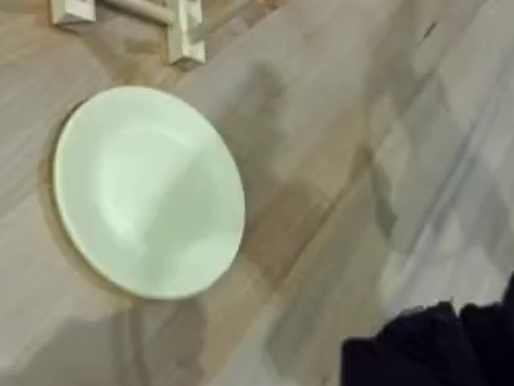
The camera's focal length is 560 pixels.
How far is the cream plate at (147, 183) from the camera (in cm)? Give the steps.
True span ≈ 11.3 cm
Edges: (81, 107), (217, 278)
Span in the image = √((217 - 81)² + (278 - 107)²) = 218 px
Distance from the camera = focal length × true span / span in the image = 560 × 11.3 / 218 = 29.0 cm
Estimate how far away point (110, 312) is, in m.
0.284
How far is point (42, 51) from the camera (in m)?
0.278
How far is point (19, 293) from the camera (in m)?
0.254
